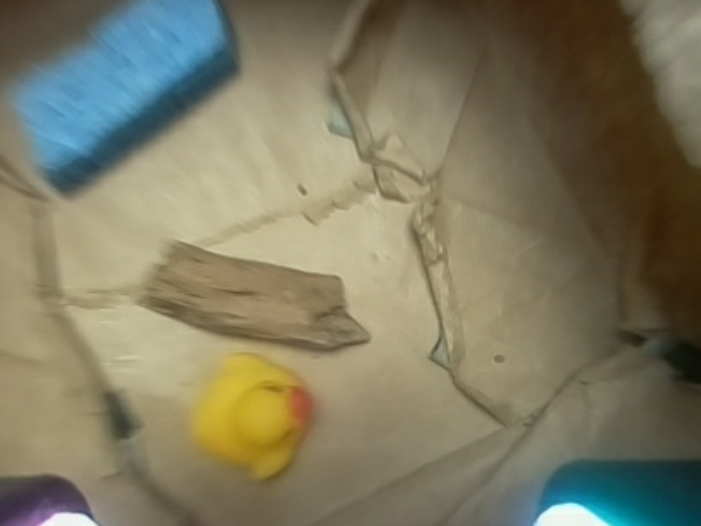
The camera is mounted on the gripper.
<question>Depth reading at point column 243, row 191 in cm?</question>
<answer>about 18.0cm</answer>
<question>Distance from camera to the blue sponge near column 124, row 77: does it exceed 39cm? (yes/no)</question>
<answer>no</answer>
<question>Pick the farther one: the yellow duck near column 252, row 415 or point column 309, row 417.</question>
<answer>point column 309, row 417</answer>
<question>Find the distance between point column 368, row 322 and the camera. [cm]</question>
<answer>about 17.8cm</answer>
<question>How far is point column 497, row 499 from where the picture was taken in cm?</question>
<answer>about 16.9cm</answer>
